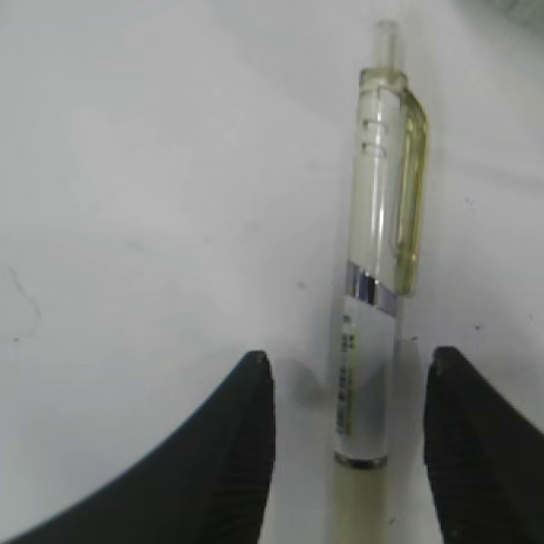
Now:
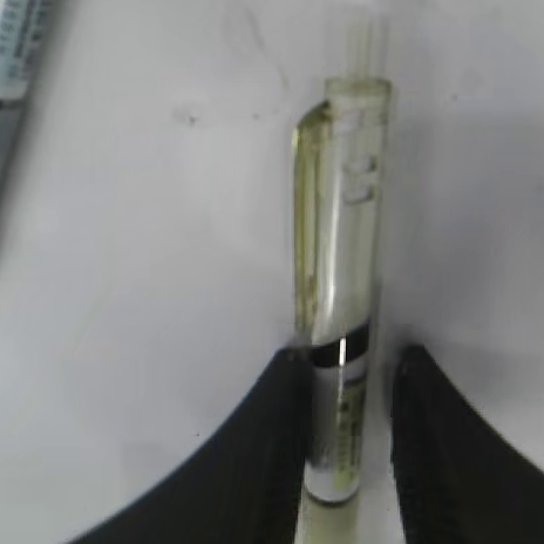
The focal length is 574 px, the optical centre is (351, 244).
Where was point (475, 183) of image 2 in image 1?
[188, 370]
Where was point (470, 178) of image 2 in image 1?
[184, 366]
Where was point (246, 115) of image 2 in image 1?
[7, 340]
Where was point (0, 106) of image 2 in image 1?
out of view
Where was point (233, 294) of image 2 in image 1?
[2, 496]
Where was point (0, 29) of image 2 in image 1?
out of view
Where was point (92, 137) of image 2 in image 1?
out of view
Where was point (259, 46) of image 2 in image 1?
[15, 290]
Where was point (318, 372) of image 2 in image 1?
moved
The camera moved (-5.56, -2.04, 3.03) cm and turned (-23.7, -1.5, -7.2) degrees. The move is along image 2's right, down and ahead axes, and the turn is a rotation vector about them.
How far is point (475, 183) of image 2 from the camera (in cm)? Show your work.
Match in image 1: (188, 370)
Lens distortion: small
Without the rotation = (188, 370) rotated by (23.7, 1.5, 7.2) degrees = (204, 109)
Parallax in x = 204 - 475 = -271 px
Pixels from centre = 204 - 351 = -147 px
Depth = (focal length · move right - pixels from centre · move ahead) / parallax = (574 · (-5.56) - (-147) · 3.03) / (-271) = (-3191.44 - (-445.41)) / (-271) = -2746.03 / (-271) = 10.1 cm
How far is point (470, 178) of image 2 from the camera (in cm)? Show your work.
Match in image 1: (184, 366)
Lens distortion: small
Without the rotation = (184, 366) rotated by (23.7, 1.5, 7.2) degrees = (201, 105)
Parallax in x = 201 - 470 = -269 px
Pixels from centre = 201 - 351 = -150 px
Depth = (focal length · move right - pixels from centre · move ahead) / parallax = (574 · (-5.56) - (-150) · 3.03) / (-269) = (-3191.44 - (-454.5)) / (-269) = -2736.94 / (-269) = 10.2 cm
